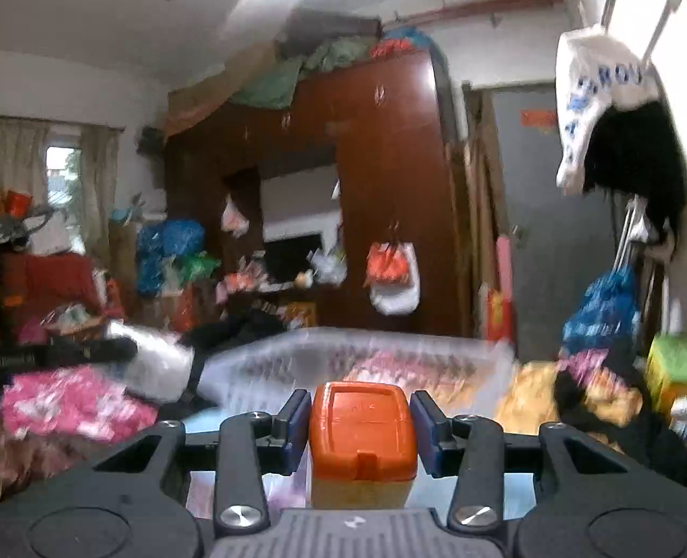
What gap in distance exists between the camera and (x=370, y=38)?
2.668 m

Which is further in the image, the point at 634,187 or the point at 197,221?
the point at 197,221

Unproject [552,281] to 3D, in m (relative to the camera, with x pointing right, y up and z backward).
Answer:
(1.414, -0.004, -2.458)

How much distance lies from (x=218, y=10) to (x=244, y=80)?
740 millimetres

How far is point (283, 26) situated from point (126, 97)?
190.0cm

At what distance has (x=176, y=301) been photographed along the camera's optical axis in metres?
3.078

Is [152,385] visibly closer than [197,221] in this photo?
Yes

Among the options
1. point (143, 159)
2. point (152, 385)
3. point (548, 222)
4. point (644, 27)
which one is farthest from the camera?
point (143, 159)

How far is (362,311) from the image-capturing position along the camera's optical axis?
9.199 feet

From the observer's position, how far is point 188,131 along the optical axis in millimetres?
3469

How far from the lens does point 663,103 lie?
0.958 metres

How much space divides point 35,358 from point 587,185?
4.506ft

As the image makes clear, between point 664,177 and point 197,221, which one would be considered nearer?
point 664,177

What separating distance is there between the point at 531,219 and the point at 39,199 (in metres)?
4.071

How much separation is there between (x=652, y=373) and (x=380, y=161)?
2.132 m

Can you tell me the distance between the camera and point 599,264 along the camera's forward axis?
2.312 meters

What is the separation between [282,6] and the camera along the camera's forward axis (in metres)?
2.881

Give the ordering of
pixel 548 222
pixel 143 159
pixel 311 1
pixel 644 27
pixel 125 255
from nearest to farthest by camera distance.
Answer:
1. pixel 644 27
2. pixel 548 222
3. pixel 311 1
4. pixel 125 255
5. pixel 143 159

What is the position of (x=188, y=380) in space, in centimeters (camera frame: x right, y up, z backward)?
(-11.7, -7.4, -27.7)

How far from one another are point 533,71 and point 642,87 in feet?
6.008

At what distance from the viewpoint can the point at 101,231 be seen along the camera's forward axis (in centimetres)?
338.4

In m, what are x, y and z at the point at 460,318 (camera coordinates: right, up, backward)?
(0.750, -0.252, -2.483)

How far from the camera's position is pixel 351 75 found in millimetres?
2645
